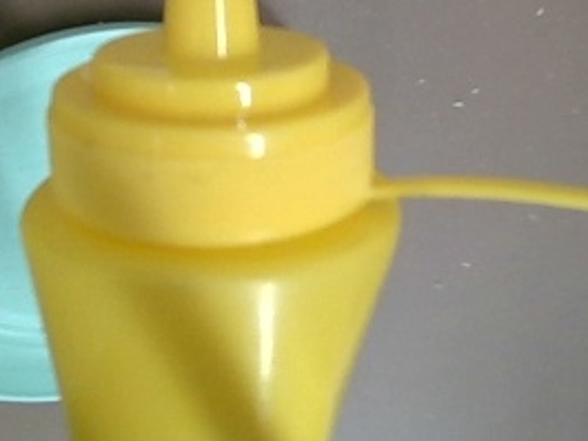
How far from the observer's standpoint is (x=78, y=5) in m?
0.29

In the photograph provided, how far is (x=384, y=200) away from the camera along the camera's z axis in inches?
4.08

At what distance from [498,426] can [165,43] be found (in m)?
0.62

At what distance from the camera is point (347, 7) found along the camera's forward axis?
0.34 metres

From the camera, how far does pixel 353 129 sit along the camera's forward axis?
0.312ft

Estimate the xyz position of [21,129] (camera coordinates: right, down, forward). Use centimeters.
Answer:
(-9.9, -3.3, 30.8)

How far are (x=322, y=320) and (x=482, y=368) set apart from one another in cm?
52.0

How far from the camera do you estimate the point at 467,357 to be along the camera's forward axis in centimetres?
57.5

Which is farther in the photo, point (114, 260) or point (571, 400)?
point (571, 400)

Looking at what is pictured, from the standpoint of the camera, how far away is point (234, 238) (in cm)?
9.1

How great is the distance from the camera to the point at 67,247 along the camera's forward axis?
3.65 inches

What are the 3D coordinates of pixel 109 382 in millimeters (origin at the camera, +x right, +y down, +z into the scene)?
(-21, 18, 99)

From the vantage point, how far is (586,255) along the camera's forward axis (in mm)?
541

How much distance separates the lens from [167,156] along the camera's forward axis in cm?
8.7

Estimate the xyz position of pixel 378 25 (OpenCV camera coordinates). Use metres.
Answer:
(0.035, -0.080, 0.348)

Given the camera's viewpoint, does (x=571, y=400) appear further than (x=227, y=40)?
Yes

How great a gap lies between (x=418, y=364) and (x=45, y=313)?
18.68 inches

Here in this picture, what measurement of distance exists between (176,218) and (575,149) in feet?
1.33

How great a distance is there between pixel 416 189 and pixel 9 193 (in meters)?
0.17

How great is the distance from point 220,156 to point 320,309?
2.1 centimetres
